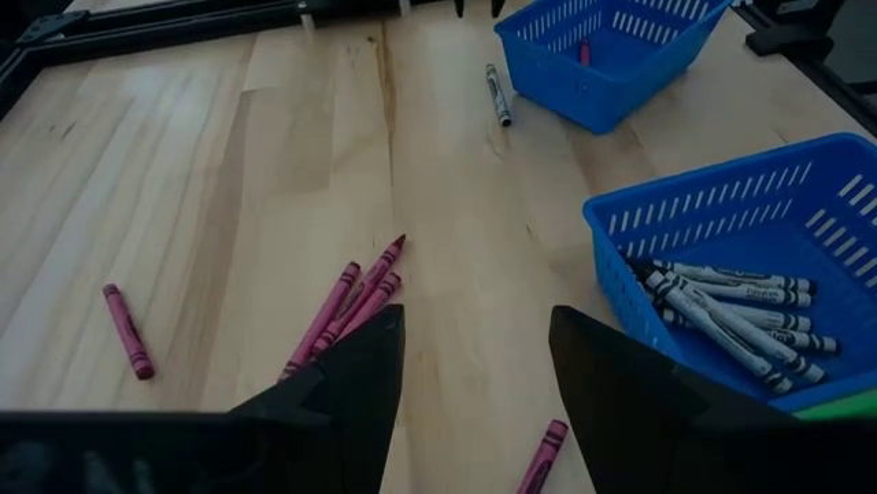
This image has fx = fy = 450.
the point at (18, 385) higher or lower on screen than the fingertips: lower
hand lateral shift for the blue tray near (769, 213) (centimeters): right by 17.8
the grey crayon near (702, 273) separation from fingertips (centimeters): 18.3
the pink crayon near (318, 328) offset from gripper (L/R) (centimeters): left by 8.0
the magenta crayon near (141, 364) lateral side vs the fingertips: left
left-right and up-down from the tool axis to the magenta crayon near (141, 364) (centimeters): left by 18.0 and down by 9.0
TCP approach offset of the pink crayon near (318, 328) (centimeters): 12.4
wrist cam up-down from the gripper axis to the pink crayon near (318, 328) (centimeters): down by 7.1
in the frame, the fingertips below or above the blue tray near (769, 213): below
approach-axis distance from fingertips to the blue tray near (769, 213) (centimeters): 14.9
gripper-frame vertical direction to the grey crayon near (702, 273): down
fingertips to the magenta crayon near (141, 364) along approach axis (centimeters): 11.5
